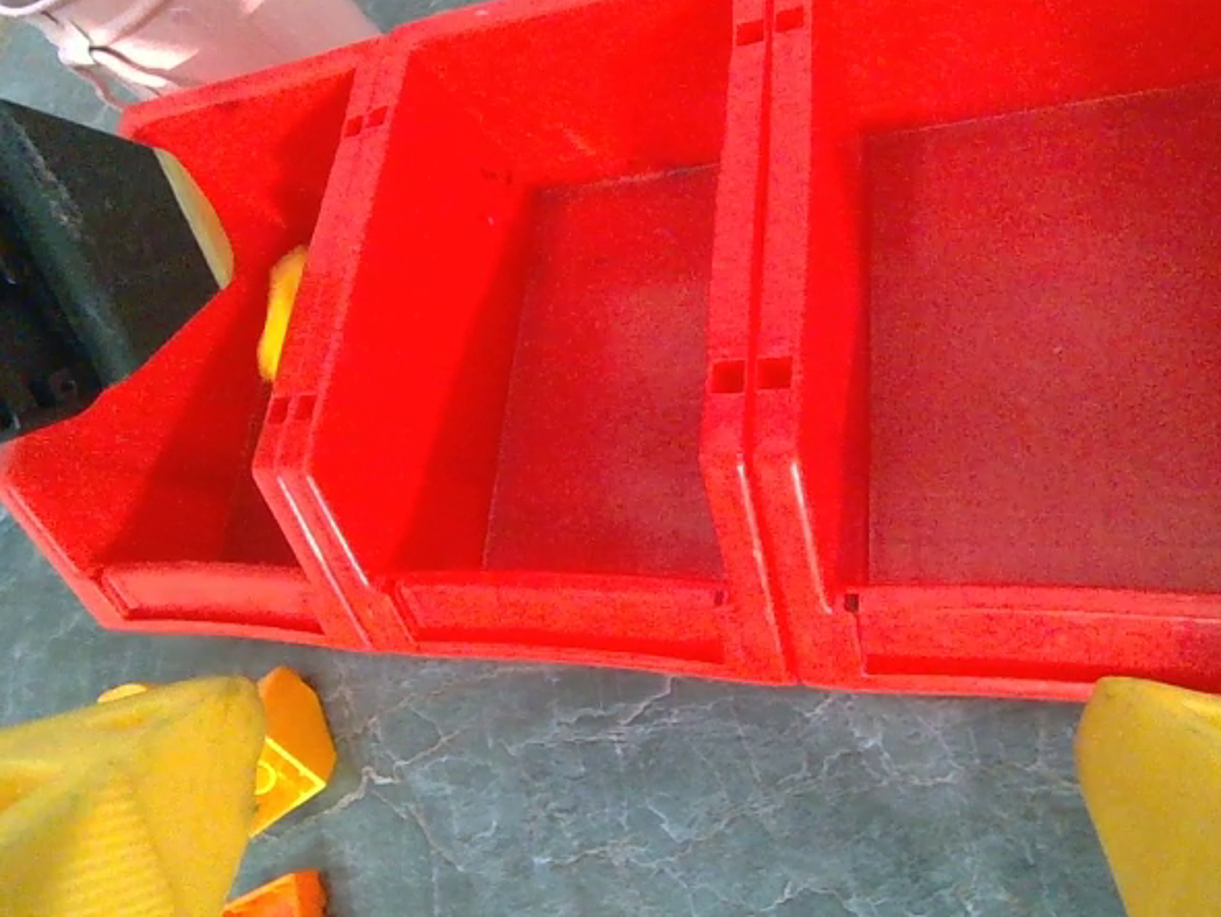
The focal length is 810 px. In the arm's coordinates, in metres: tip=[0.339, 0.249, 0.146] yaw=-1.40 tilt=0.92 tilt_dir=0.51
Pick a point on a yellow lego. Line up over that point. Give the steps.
Yellow lego: pixel (292, 750)
Spot straight below the gripper: (877, 732)
Gap right in the picture ≈ -0.173 m
Gap up in the picture ≈ -0.005 m
Picture right, in the arm's axes = (cos(yaw), sin(yaw)) = (cos(-1.40), sin(-1.40)) = (0.170, -0.985)
Picture up, in the arm's axes = (-sin(yaw), cos(yaw)) = (0.985, 0.170)
Move = gap right · picture right + gap up · picture up = -0.173 · (0.170, -0.985) + (-0.005) · (0.985, 0.170) = (-0.034, 0.170) m
New position = tip + move = (0.339, 0.249) + (-0.034, 0.170) = (0.305, 0.419) m
Length of the move = √((-0.034)² + 0.170²) = 0.173 m
Already lined up (within 0.02 m)? 0.173 ≥ 0.02, so no
